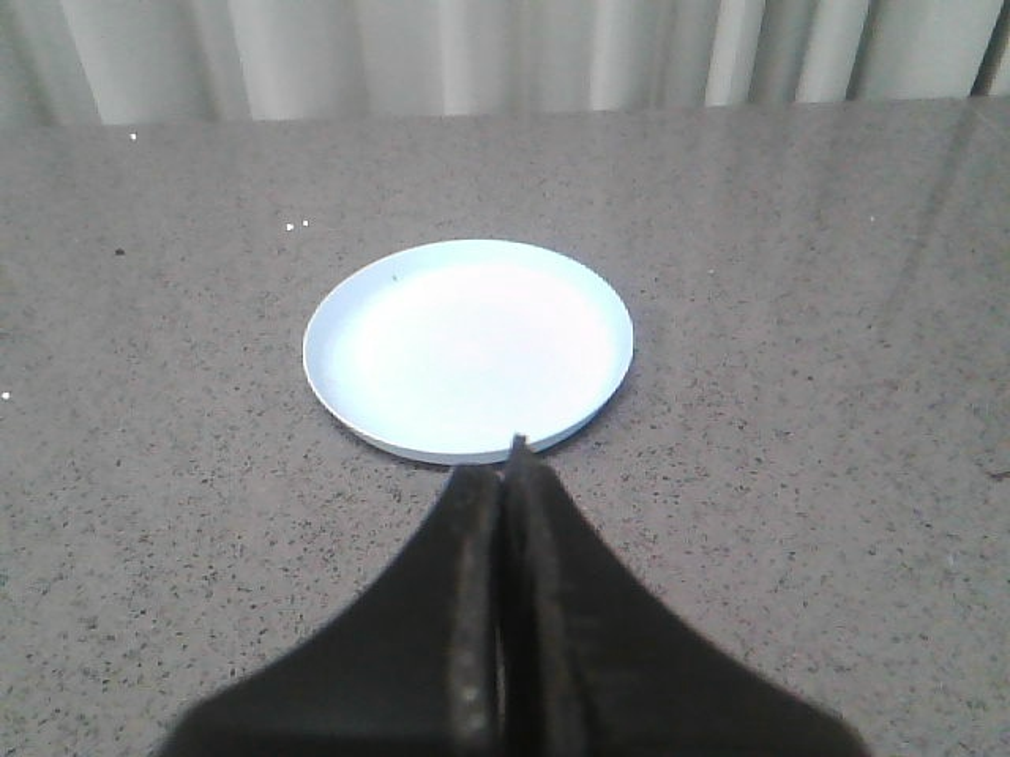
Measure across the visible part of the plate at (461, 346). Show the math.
True size ≈ 18.0 cm
Edges: (303, 352), (632, 352)
Size in the image = 632 - 303 = 329 px
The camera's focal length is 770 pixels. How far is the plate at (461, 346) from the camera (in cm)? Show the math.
Depth = focal length * true size / size in the image = 770 * 18.0 / 329 = 42.1 cm
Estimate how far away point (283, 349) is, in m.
0.456
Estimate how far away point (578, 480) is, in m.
0.377
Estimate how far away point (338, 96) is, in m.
0.680
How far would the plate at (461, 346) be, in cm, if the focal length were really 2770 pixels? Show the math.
Depth = focal length * true size / size in the image = 2770 * 18.0 / 329 = 151.6 cm
